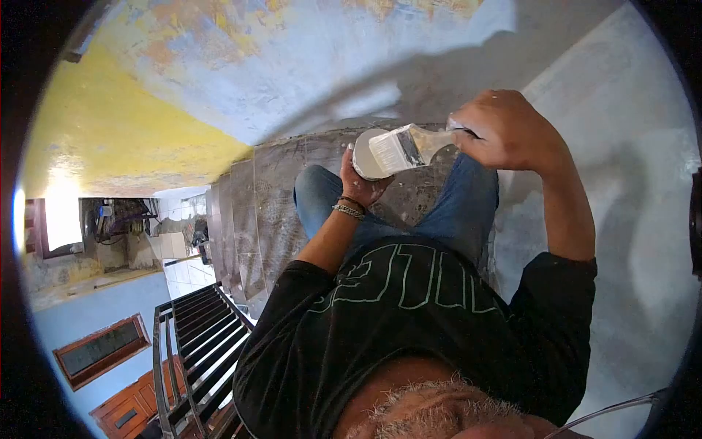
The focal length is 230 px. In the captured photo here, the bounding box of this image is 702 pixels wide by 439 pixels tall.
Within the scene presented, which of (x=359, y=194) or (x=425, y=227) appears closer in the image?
(x=359, y=194)

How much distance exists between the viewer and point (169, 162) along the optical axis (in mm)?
837

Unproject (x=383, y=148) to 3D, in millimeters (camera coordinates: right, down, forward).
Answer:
(30, -106, 318)

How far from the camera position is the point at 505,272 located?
72.5 centimetres

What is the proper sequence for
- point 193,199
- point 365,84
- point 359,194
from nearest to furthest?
point 359,194 → point 365,84 → point 193,199

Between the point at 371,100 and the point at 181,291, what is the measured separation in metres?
2.904

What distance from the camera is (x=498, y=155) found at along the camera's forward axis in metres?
0.176

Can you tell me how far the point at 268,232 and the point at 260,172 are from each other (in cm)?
26.4

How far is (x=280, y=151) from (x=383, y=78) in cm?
56.1

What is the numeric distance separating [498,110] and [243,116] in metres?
0.722

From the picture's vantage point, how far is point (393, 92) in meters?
0.573

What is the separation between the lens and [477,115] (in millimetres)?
173

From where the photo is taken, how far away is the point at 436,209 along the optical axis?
0.551m

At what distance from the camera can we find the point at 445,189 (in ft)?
1.815

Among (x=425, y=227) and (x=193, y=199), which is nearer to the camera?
(x=425, y=227)

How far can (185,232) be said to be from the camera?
6.875 feet

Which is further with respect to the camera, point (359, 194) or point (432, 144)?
point (359, 194)

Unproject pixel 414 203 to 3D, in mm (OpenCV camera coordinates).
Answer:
(197, -69, 851)

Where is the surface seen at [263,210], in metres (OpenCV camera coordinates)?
(-0.424, -0.046, 0.894)

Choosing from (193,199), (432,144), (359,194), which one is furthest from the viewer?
(193,199)

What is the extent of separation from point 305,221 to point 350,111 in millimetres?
401

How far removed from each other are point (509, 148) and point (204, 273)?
2.792m

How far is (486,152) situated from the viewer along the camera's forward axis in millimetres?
183
